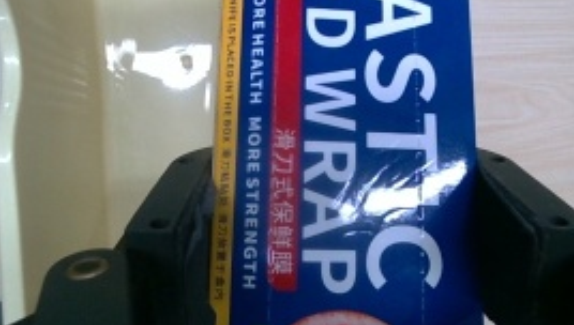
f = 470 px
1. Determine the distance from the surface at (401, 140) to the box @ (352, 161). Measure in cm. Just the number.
1.1
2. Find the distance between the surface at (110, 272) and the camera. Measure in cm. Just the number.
6.6
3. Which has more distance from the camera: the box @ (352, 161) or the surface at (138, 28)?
surface at (138, 28)
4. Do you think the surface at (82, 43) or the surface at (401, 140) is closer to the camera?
surface at (401, 140)
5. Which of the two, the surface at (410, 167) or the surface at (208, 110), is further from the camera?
surface at (208, 110)
